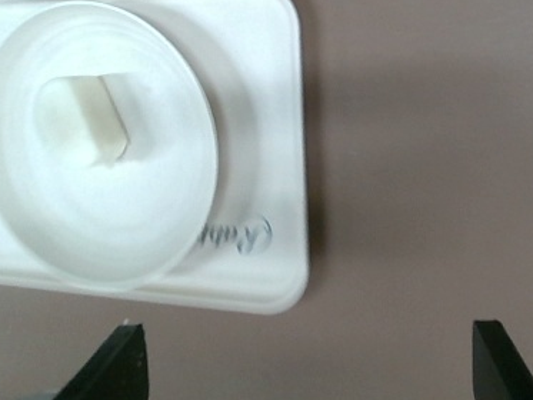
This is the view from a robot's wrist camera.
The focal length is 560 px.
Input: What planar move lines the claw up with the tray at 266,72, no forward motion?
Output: The in-plane displacement between the gripper axis and the tray at 266,72 amounts to 3.9 cm left and 7.5 cm up.
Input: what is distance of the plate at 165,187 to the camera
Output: The distance from the camera to the plate at 165,187 is 38.8 cm.
